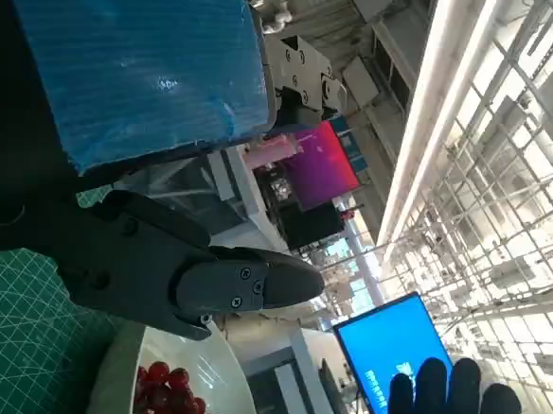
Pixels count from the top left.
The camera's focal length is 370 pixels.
The actual distance between pixel 365,393 and pixel 455,103 is close to 3.41 m.
Checking pixel 533,206 against pixel 364,332, the farther from the camera turns out to be pixel 533,206.
Pixel 538,322 sits 4.20 m from the camera.
Measured from the camera, the closer of pixel 455,103 and pixel 365,393 is pixel 365,393.
